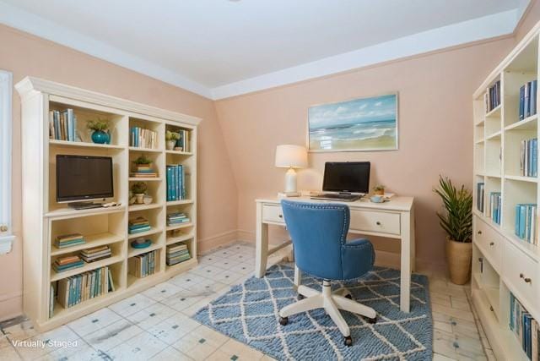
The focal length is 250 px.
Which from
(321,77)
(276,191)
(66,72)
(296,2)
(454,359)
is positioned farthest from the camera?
(276,191)

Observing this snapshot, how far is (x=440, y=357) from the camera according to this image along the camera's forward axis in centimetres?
142

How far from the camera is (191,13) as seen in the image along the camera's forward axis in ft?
6.20

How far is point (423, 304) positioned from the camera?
194cm

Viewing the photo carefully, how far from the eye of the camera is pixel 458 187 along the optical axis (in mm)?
2350

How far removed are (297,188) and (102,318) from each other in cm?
229

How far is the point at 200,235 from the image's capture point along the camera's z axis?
3.37 m

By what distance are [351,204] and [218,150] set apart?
7.34 ft

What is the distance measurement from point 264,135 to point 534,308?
2.84 m

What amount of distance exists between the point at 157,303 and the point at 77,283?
2.02 ft

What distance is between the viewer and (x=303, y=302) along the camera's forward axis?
1751 mm

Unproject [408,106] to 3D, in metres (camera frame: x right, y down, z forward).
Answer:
(1.34, -0.71, 2.38)

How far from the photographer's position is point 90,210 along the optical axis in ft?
6.40

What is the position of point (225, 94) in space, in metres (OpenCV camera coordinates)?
(-0.60, -1.17, 3.36)

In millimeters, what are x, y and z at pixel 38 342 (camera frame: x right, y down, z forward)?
(-1486, 1039, 1590)

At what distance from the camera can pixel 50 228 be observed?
174 cm

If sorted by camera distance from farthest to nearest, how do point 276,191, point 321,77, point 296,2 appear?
point 276,191, point 321,77, point 296,2

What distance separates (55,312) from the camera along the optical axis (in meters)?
1.82

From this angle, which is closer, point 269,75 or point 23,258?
point 23,258

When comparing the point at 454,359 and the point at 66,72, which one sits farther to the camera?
the point at 66,72

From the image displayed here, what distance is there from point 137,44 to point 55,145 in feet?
3.81

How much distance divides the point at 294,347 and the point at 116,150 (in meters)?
2.14

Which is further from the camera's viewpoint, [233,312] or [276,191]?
[276,191]
